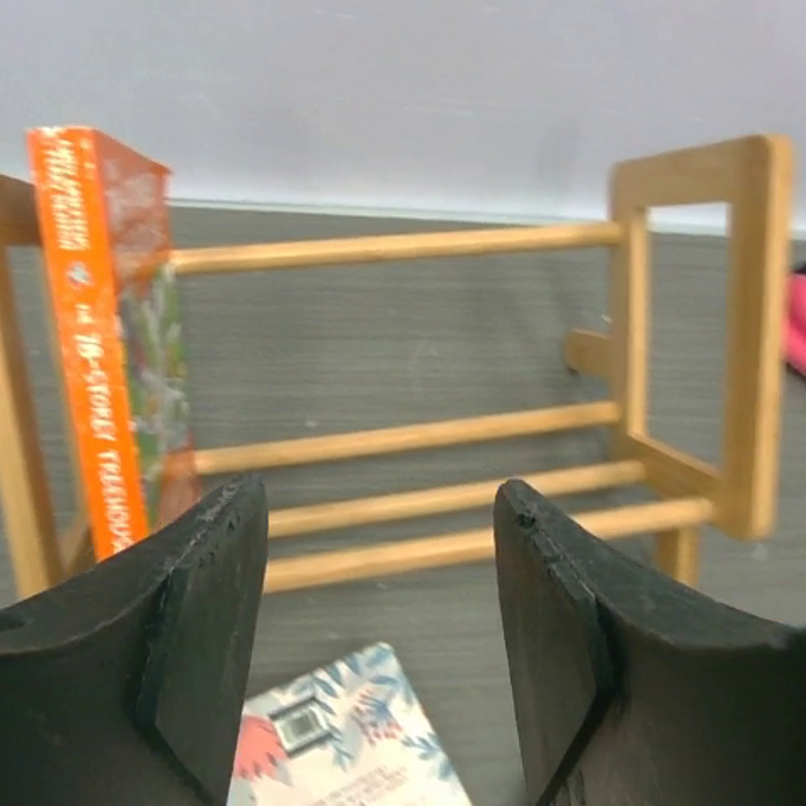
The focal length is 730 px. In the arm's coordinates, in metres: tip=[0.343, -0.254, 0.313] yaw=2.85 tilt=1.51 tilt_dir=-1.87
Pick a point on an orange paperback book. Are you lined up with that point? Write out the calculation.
Orange paperback book: pixel (99, 185)
Going straight down, the gripper lands at: (310, 752)
Gap right in the image ≈ -0.101 m
Gap up in the image ≈ 0.155 m
Image right, in the arm's axes = (cos(yaw), sin(yaw)) = (cos(2.85), sin(2.85)) = (-0.958, 0.287)
Image up, in the arm's axes = (-sin(yaw), cos(yaw)) = (-0.287, -0.958)
Move = gap right × image right + gap up × image up = -0.101 × (-0.958, 0.287) + 0.155 × (-0.287, -0.958) = (0.052, -0.177) m
New position = tip + move = (0.343, -0.254) + (0.052, -0.177) = (0.395, -0.431) m
Distance to move = √(0.052² + (-0.177)²) = 0.184 m
Lined up (within 0.02 m)? 0.184 ≥ 0.02, so no
